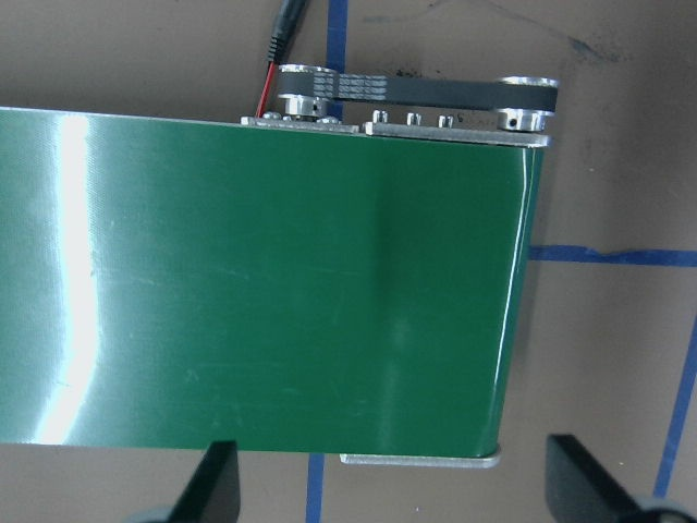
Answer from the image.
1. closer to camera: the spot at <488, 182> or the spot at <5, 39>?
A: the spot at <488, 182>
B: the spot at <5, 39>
A: the spot at <488, 182>
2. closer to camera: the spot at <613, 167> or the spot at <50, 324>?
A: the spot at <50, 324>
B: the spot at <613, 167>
A: the spot at <50, 324>
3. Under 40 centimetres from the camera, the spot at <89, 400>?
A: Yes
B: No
A: Yes
